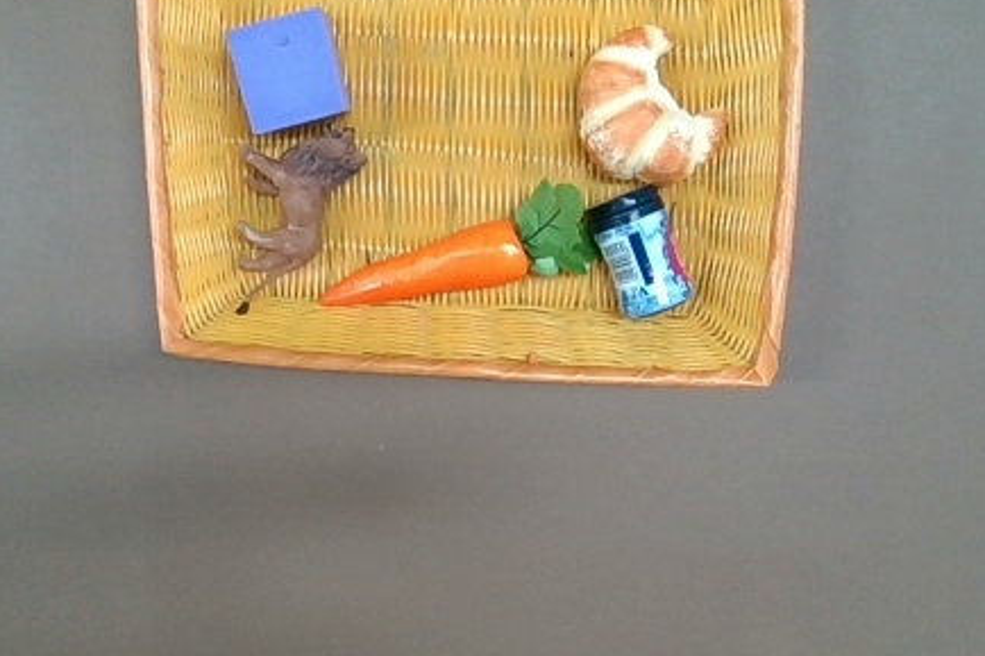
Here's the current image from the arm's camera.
longest extent of the small can: 7.8 cm.
3D distance between the croissant seen at 638,132 and the yellow basket seen at 473,1: 13.9 cm.
width of the small can: 4.2 cm.
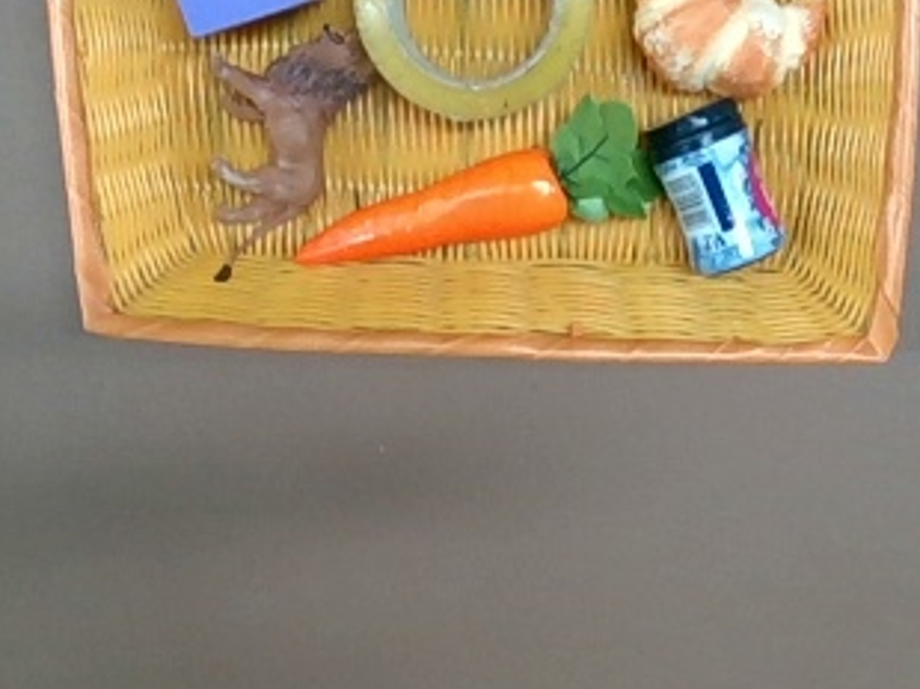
3D distance between the brown toy animal seen at 324,72 and the small can seen at 701,155: 18.8 cm.
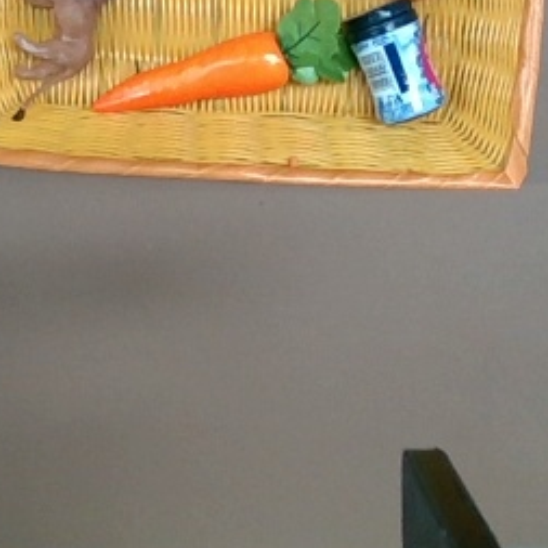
3D distance between the small can seen at 386,37 and the carrot seen at 256,63: 8.9 cm.
